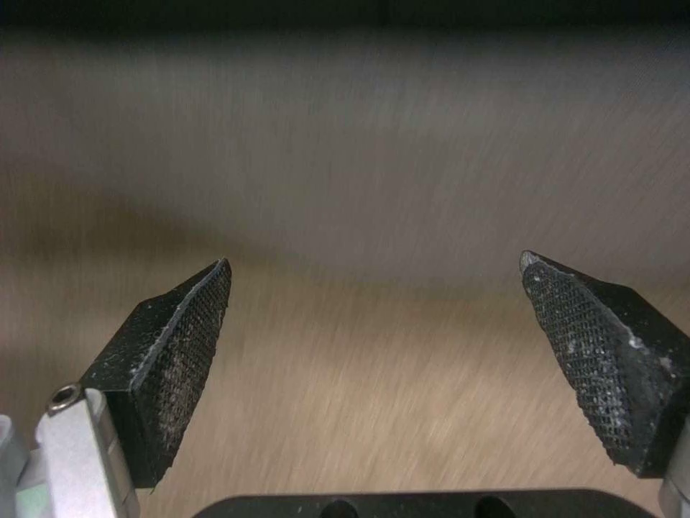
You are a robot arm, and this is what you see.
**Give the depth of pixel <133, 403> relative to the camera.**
7.1 cm.

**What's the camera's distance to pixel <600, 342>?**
8.3 cm.

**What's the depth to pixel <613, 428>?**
8.1 cm.

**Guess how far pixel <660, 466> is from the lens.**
7.4 cm.

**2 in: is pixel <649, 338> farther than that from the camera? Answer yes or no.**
Yes.

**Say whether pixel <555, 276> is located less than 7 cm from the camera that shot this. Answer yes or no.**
No.

